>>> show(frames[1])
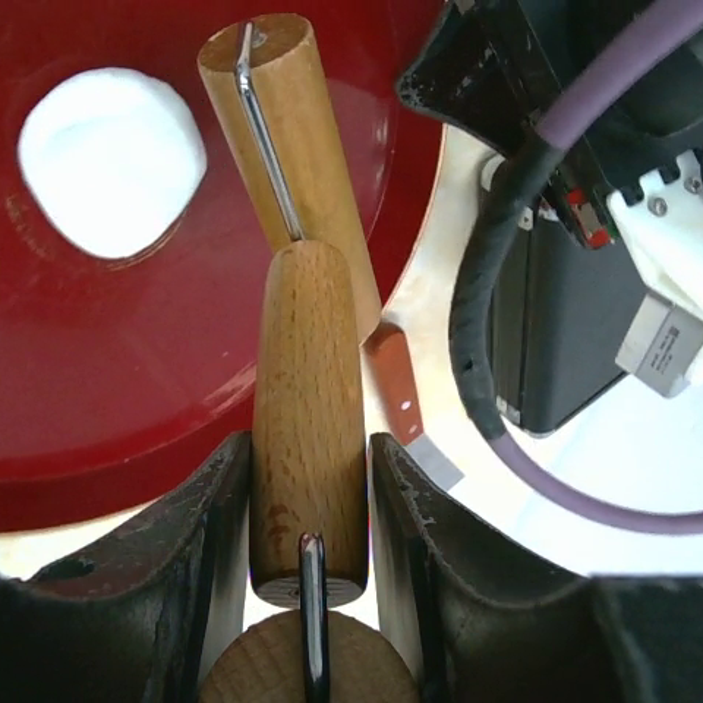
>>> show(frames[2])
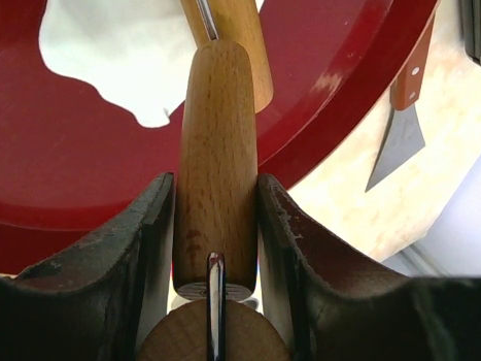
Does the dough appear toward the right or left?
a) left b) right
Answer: a) left
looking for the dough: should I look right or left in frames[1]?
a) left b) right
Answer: a) left
